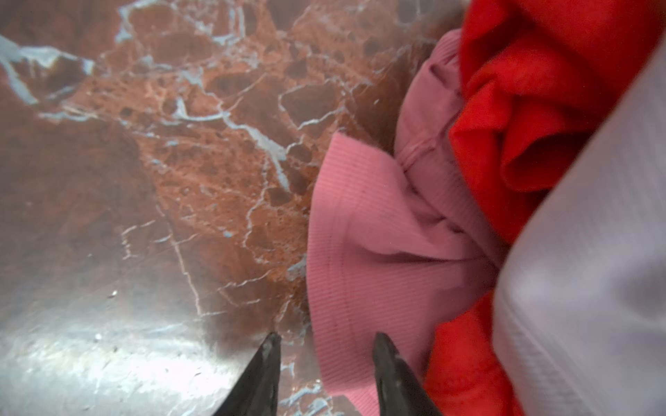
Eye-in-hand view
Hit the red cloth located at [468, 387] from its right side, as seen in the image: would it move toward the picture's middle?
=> yes
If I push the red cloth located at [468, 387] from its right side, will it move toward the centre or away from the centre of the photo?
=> toward the centre
